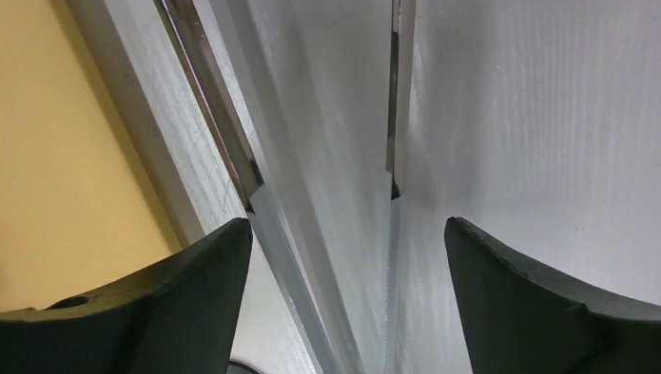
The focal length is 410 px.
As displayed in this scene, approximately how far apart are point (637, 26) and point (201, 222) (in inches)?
6.57

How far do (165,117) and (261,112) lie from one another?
0.110 ft

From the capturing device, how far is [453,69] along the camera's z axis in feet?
0.437

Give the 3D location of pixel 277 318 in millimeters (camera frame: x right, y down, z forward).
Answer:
(-23, 58, 184)

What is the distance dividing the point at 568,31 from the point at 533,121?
0.100ft

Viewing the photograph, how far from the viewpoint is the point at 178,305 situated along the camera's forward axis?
90 mm

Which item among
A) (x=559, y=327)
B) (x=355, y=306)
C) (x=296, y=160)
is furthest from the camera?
(x=355, y=306)

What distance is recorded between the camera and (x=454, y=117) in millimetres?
140

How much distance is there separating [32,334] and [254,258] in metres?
0.121

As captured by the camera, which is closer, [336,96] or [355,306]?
[336,96]

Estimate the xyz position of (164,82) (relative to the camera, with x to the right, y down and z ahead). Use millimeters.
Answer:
(-56, -35, 140)

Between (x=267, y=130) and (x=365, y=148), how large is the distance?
35 mm

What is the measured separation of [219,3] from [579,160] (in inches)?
5.33

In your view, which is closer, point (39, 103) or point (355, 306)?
point (39, 103)

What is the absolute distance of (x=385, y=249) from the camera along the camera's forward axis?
0.165m

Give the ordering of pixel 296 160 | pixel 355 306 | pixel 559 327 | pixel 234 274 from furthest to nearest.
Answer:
pixel 355 306
pixel 296 160
pixel 234 274
pixel 559 327

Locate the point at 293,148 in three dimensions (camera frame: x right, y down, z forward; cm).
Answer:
(-1.3, -1.4, 14.9)

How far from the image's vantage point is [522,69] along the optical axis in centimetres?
13.2

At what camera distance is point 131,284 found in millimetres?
89

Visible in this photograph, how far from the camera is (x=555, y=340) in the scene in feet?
0.226

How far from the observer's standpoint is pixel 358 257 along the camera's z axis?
6.61 inches

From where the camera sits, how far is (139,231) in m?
0.165

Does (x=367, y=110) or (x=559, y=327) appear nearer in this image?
(x=559, y=327)
